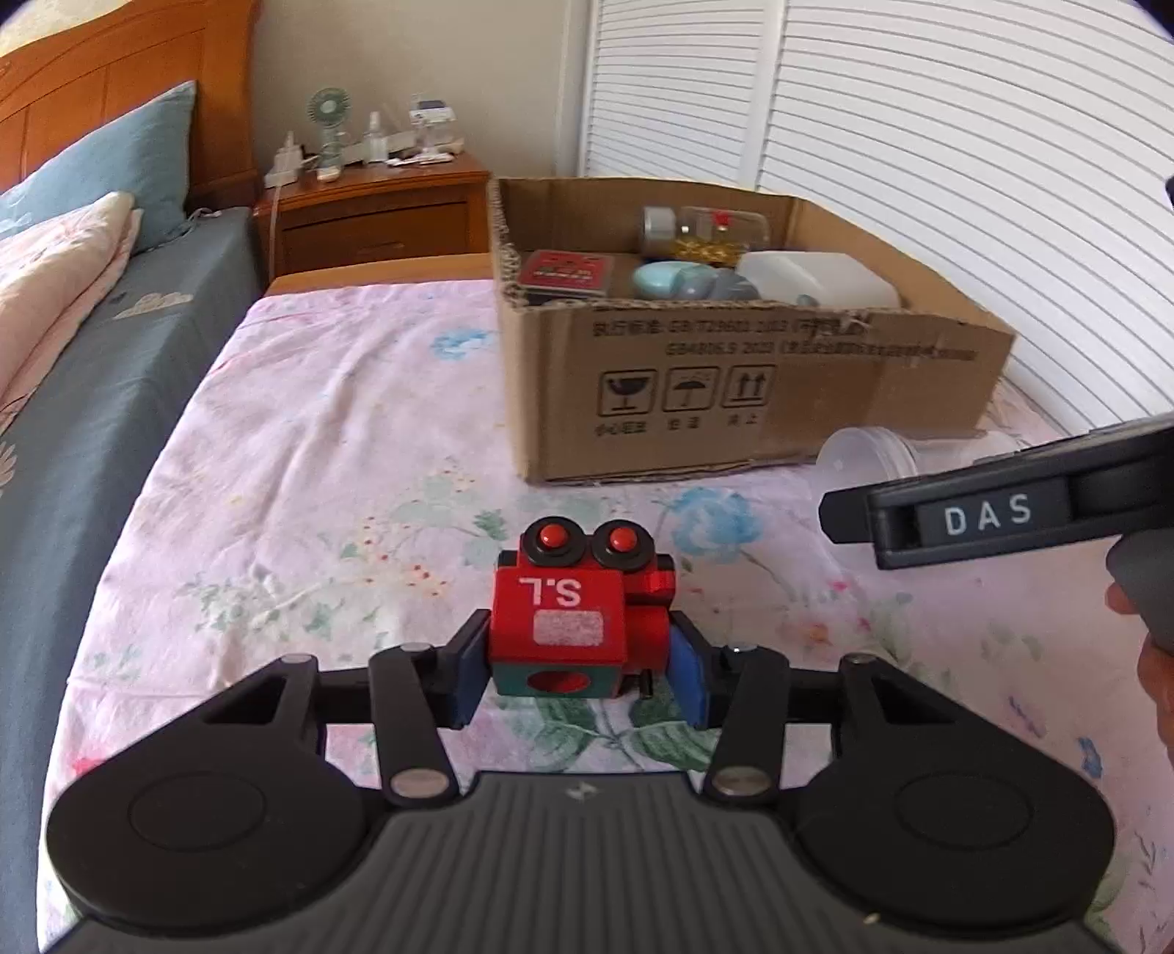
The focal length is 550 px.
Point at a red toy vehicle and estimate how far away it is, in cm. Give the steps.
Position in the image: (580, 607)
Endpoints: (492, 604), (667, 612)
Span in pixels = sqrt((667 - 492)**2 + (612 - 604)**2) = 175 px
True span ~ 4.7 cm
Depth = focal length * true span / span in pixels = 550 * 4.7 / 175 = 14.8 cm
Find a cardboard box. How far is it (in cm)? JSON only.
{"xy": [617, 385], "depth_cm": 18.7}
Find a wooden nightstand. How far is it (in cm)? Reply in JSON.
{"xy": [376, 213], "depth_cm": 91.5}
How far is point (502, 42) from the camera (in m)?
1.046
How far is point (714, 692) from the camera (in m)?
0.100
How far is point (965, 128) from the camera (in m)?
0.365
